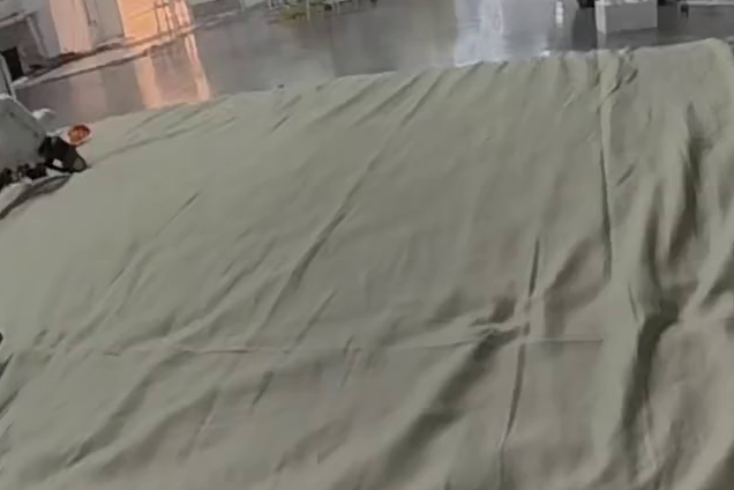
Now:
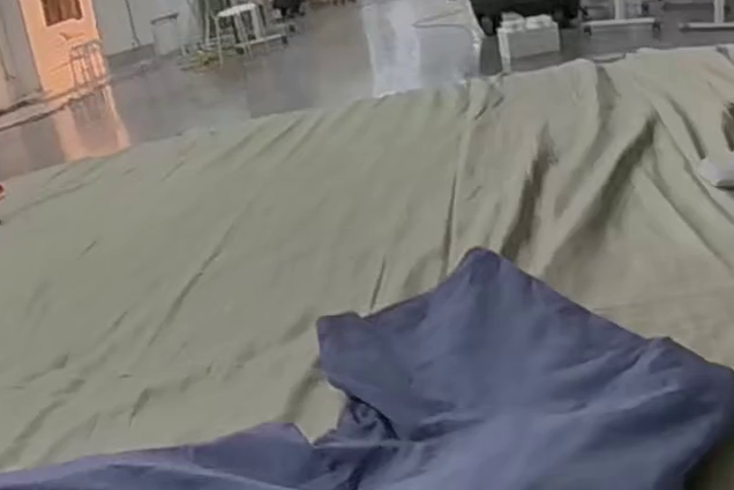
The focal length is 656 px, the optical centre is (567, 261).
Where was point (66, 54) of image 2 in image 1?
[150, 2]
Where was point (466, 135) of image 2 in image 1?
[605, 111]
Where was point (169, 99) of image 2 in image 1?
[252, 52]
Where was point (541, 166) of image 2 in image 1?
[696, 152]
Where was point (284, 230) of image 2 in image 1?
[415, 199]
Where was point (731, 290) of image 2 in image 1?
out of view
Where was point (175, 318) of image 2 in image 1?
[297, 289]
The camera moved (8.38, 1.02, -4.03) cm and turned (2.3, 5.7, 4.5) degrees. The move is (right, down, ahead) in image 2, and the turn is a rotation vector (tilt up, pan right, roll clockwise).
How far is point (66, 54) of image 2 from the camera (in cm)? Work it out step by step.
Match in image 1: (150, 2)
Lens distortion: too large to triangulate
Depth ≈ 551.3 cm
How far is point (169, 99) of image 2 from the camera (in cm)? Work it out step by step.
Match in image 1: (252, 52)
Lens distortion: too large to triangulate
Depth ≈ 412.8 cm
